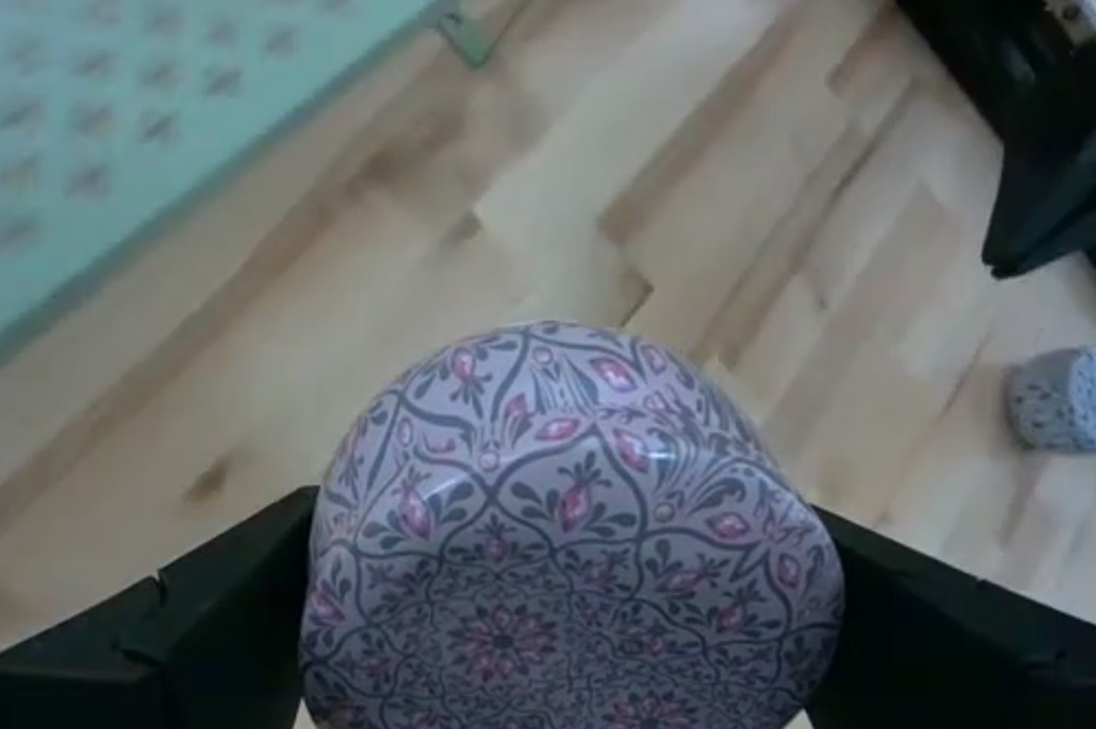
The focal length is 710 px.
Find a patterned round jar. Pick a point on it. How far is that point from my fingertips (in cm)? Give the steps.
Where the fingertips would meet: pixel (544, 519), depth ≈ 11.0 cm
Patterned round jar: pixel (572, 622), depth ≈ 7.8 cm
Ahead = object depth - fingertip depth = 7.8 - 11.0 = -3.2 cm
Right of the fingertips ≈ 0.0 cm
Down from the fingertips ≈ 0.6 cm
Distance = sqrt(ahead^2 + right^2 + down^2) = sqrt((-3.2)^2 + 0.0^2 + 0.6^2) = 3.3 cm
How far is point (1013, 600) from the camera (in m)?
0.07
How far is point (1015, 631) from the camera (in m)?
0.06
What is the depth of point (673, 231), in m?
0.36
